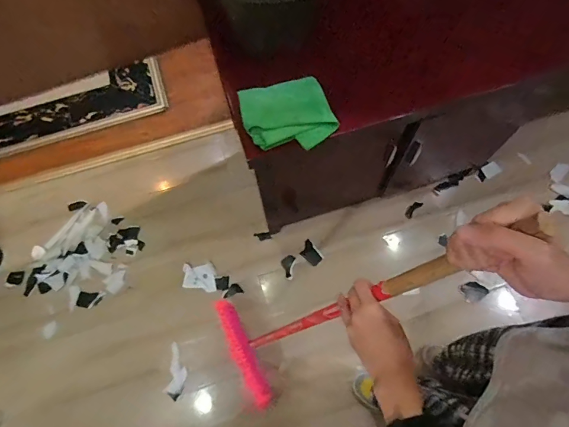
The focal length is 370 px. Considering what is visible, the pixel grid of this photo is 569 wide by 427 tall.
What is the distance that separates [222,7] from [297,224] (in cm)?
73.2

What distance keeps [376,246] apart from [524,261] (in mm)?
1073

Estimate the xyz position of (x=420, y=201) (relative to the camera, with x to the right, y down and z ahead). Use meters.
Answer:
(0.484, -0.044, 1.332)

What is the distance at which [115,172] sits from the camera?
141.9 cm

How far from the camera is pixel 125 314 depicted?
4.119 ft

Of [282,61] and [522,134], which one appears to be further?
[522,134]

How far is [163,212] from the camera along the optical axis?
4.474ft

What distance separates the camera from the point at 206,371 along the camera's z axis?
1.197 m

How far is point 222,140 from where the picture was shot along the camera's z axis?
151.4 centimetres

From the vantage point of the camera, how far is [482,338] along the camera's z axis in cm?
69.8

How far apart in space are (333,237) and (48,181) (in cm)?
110.0

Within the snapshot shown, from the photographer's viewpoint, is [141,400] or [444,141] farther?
[444,141]

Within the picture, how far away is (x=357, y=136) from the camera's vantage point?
117.6 cm

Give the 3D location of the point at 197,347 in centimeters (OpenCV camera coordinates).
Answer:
(-28.3, 43.4, 121.0)

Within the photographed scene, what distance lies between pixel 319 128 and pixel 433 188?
711mm

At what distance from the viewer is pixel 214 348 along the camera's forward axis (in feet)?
3.989

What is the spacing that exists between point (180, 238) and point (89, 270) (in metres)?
0.330

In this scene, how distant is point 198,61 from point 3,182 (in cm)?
88.7

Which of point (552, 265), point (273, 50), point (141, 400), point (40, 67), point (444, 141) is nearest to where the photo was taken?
point (552, 265)

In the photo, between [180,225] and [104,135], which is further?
[104,135]

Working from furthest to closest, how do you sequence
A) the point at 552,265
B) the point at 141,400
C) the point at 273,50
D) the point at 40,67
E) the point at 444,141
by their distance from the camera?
the point at 40,67
the point at 444,141
the point at 141,400
the point at 273,50
the point at 552,265

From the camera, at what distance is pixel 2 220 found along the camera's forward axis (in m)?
1.359

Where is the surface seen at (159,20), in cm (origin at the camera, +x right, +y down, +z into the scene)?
(-47.8, -73.9, 141.9)
